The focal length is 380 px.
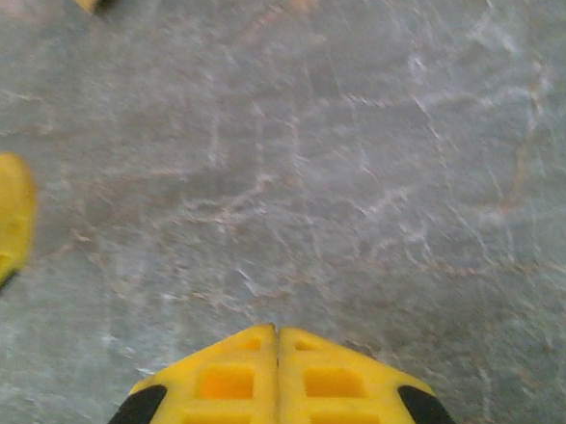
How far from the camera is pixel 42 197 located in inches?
7.78

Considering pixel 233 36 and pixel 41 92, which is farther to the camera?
pixel 41 92

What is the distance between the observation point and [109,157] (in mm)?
177

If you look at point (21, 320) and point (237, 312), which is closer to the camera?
point (237, 312)

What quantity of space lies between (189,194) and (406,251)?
3.40 inches

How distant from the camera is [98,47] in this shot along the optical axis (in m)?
0.191

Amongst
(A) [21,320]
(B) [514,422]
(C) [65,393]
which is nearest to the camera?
(B) [514,422]

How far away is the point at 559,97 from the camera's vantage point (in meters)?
0.099

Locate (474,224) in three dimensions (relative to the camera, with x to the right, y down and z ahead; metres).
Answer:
(0.053, 0.003, 0.105)

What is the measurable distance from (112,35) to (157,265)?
0.121 metres

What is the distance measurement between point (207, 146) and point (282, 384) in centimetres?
10.6

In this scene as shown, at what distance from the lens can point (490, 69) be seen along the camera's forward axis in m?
0.107

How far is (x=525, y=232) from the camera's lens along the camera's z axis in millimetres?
99

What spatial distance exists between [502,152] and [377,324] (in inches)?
2.38

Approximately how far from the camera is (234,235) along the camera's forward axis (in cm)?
14.0

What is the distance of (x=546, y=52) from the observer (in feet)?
0.333

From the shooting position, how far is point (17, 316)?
19.5 cm

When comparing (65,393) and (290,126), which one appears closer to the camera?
(290,126)

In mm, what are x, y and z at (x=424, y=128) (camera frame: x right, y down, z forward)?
(43, -25, 114)

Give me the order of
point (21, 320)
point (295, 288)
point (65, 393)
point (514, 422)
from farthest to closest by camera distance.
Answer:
1. point (21, 320)
2. point (65, 393)
3. point (295, 288)
4. point (514, 422)

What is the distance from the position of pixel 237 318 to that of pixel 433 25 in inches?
4.61

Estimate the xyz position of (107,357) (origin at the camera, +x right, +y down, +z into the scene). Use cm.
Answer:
(-7.6, 6.3, 16.3)
